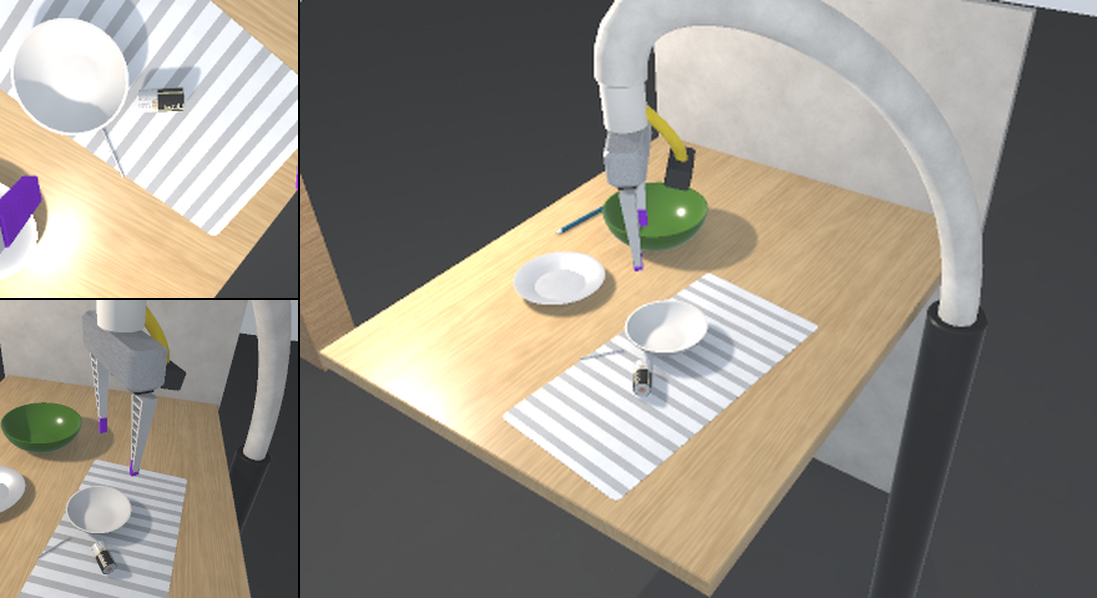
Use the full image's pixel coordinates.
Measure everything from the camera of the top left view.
When pixel 193,238 and the battery seen at 161,99 are compared by distance to the camera, the closer is the battery seen at 161,99.
Subtracting the depth of the bowl seen at 69,76 from that of pixel 143,271 gives 9.3cm.
Out of pixel 2,90 and pixel 271,268, the one further from the camera is pixel 271,268.
In camera coordinates, pixel 291,171 has a depth of 35.5cm.
The distance from the camera to pixel 266,195 is 36.7cm.
The segment joining the bowl seen at 69,76 and pixel 90,91 has a length of 2.9cm.
